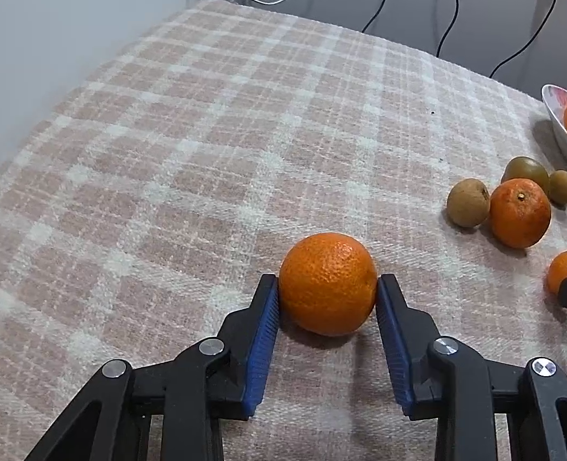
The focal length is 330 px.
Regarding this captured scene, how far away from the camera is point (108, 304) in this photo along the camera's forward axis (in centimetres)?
11.8

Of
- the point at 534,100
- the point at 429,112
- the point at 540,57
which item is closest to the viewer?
the point at 429,112

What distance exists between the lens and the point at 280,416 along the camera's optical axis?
0.339 ft

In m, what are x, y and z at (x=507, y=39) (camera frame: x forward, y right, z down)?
(0.381, 0.355, -0.307)

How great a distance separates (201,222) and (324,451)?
106mm

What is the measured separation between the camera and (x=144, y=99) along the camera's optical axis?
19.4 centimetres

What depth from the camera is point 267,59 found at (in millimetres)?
240

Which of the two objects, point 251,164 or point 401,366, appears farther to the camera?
point 251,164

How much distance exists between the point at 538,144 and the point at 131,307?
330 mm

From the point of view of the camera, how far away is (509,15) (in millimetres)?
349

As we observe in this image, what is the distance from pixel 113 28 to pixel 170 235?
0.662 feet

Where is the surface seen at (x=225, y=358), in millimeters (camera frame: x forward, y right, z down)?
(81, -16, 33)

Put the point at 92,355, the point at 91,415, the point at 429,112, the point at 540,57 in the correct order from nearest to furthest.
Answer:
the point at 91,415, the point at 92,355, the point at 429,112, the point at 540,57

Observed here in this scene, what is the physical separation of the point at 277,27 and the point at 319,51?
0.197 feet

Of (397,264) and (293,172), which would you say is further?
(293,172)

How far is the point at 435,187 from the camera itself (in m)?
0.178

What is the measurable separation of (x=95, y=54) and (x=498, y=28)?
55.0 centimetres

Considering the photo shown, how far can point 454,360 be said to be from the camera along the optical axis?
0.228 feet

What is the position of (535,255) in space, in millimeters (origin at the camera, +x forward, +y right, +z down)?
(154, 146, 19)

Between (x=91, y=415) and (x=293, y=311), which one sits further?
(x=293, y=311)

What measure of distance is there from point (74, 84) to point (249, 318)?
8.70 inches

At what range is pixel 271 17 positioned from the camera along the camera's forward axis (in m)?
0.294

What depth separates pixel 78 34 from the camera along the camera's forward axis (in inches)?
6.93
